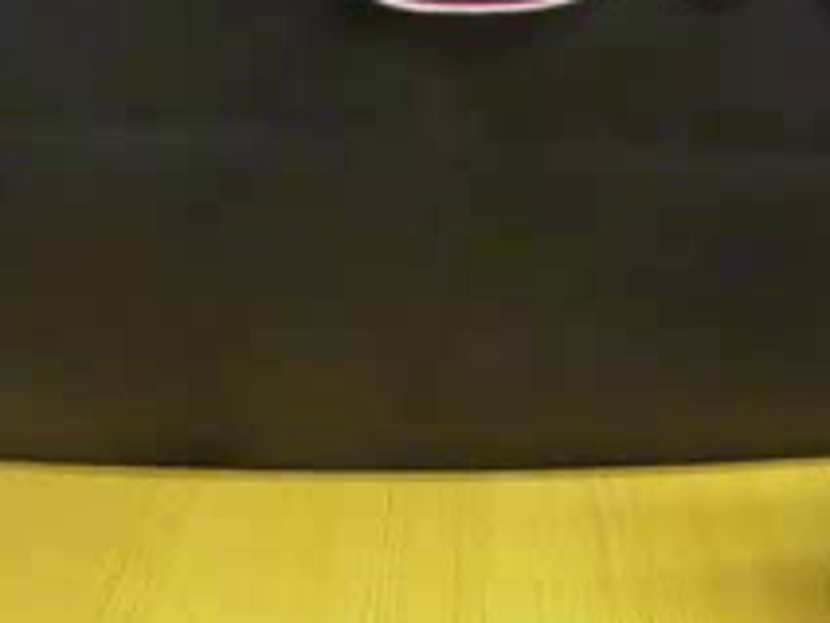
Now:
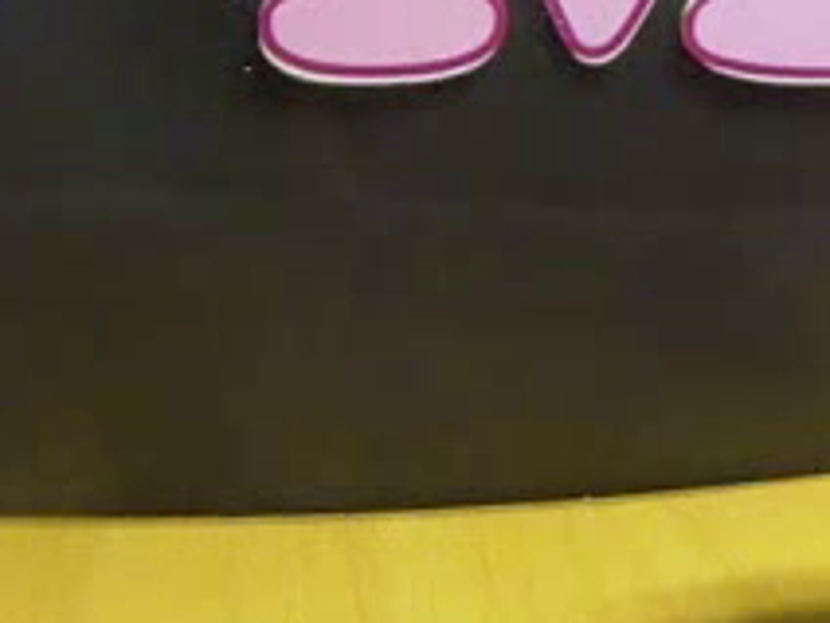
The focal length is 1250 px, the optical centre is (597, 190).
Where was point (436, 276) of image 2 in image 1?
[553, 224]
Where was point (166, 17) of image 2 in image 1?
out of view
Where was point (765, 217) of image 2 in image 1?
out of view
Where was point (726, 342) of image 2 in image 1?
out of view
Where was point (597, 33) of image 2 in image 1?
out of view
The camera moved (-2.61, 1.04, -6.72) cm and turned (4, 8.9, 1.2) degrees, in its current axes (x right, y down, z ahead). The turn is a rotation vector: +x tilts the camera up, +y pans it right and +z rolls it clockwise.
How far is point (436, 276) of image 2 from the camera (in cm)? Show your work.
Same point in image 1: (553, 224)
Lens distortion: too large to triangulate
Depth ≈ 63.8 cm
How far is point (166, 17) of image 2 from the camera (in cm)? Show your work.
Same point in image 1: out of view, so can't triangulate
Depth ≈ 52.8 cm
